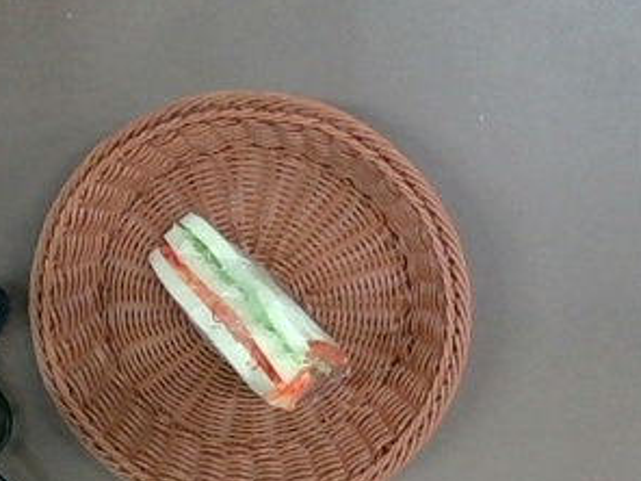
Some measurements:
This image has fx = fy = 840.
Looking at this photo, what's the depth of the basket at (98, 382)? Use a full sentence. The depth of the basket at (98, 382) is 58.7 cm.
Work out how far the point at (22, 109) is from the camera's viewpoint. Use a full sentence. The camera sees the point at (22, 109) at a depth of 58.9 cm.
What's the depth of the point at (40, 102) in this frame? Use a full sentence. The distance from the camera to the point at (40, 102) is 58.8 cm.
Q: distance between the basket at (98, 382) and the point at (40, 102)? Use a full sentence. The Euclidean distance from the basket at (98, 382) to the point at (40, 102) measures 20.0 cm.
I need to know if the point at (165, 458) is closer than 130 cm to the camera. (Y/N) Y
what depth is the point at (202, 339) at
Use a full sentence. The depth at the point at (202, 339) is 59.3 cm.
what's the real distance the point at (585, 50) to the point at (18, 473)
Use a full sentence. The Euclidean distance from the point at (585, 50) to the point at (18, 473) measures 51.7 cm.
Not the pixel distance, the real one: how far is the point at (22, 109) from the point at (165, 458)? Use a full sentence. The segment joining the point at (22, 109) and the point at (165, 458) has a length of 26.6 cm.
